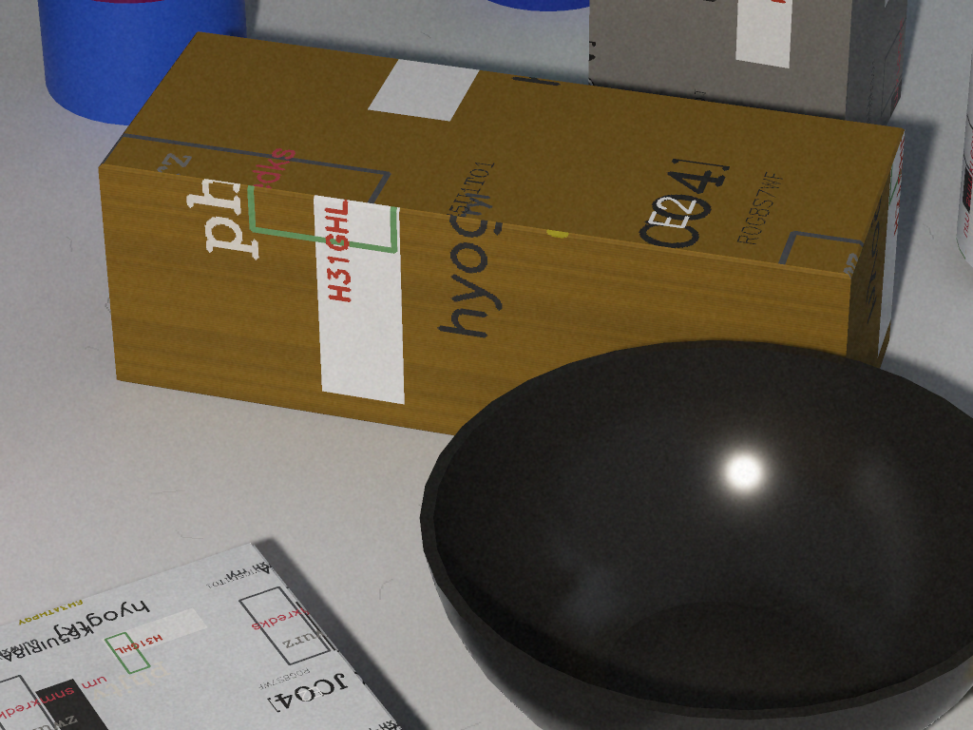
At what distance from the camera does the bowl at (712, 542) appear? 0.787 m.
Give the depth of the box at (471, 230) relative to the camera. 0.802 m.
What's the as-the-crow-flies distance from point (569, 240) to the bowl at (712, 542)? 0.079 m.
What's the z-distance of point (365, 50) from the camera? 1.000 m.
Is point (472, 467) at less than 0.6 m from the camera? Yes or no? No.
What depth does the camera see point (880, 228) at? 0.817 m.
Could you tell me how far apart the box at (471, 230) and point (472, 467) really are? 0.071 m.
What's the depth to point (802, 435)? 0.786 m.
